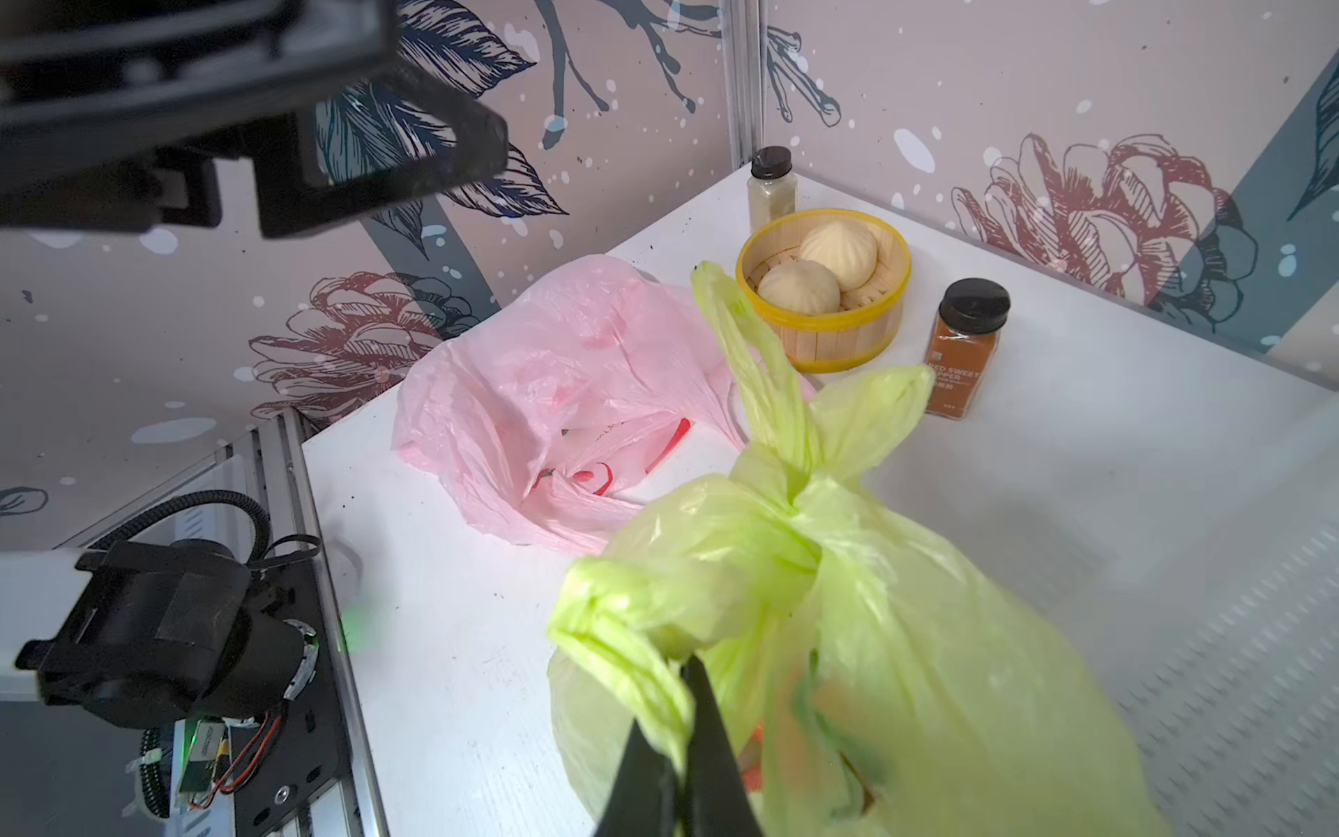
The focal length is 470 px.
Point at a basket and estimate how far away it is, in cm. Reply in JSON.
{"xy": [839, 341], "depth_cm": 42.5}
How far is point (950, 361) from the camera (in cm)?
35.7
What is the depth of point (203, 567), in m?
0.30
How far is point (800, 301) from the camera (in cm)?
42.1
